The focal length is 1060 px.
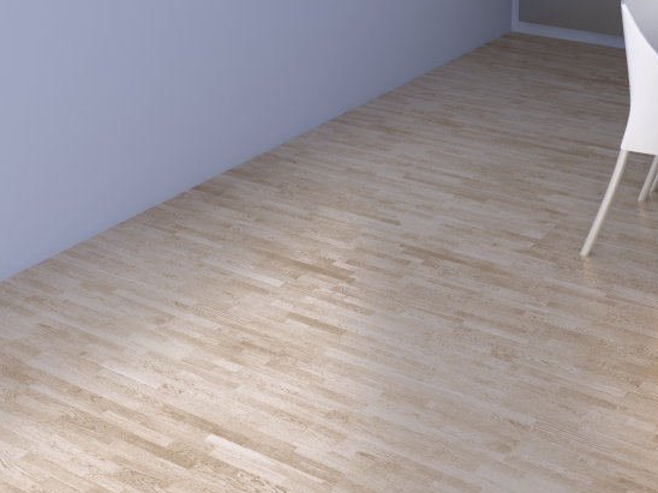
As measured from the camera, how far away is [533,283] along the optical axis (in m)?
3.11

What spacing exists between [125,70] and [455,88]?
179 centimetres

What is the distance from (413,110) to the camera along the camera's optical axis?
4.50 m

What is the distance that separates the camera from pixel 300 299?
3.10 meters

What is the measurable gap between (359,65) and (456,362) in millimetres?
2070

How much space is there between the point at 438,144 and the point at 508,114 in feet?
1.50

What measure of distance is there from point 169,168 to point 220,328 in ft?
3.10

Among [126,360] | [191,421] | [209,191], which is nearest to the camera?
[191,421]

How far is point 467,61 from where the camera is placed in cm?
511

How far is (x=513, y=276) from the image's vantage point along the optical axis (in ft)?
10.3

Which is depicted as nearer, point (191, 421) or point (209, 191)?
point (191, 421)

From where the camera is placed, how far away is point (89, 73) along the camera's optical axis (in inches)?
132

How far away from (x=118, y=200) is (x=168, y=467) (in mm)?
1346

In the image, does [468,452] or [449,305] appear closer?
[468,452]

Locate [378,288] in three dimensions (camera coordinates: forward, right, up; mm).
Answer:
(3129, 147, -122)

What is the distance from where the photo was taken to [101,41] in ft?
11.0

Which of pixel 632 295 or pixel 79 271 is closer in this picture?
pixel 632 295

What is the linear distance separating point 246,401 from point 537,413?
2.32 ft

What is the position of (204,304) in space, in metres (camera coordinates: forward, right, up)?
(3.10, -0.35, -0.16)

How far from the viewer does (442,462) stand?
2.40 m

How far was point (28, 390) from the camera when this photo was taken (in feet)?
9.03

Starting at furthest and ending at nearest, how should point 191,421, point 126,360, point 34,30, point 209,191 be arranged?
1. point 209,191
2. point 34,30
3. point 126,360
4. point 191,421

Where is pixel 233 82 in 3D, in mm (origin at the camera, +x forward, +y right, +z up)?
(3892, -346, 599)
